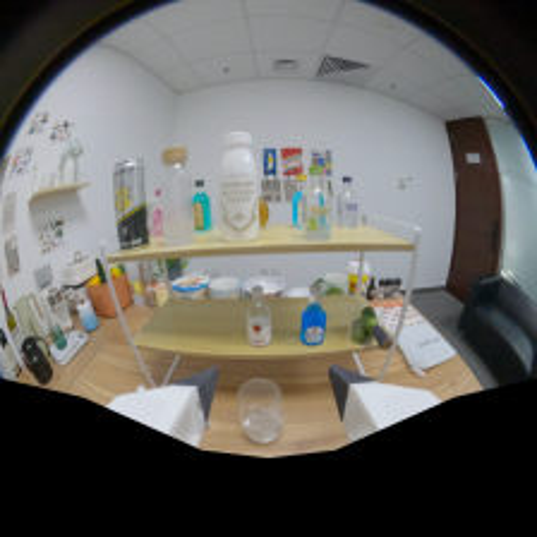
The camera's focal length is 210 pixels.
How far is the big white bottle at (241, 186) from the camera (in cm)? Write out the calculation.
Real size ≈ 4.9 cm
Edges: (221, 186), (260, 186)
Size in pixels = 260 - 221 = 39 px
Depth = focal length · real size / size in pixels = 210 · 4.9 / 39 = 26.4 cm
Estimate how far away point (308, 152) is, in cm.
180.2
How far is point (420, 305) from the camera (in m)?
2.001
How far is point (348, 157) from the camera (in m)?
1.797
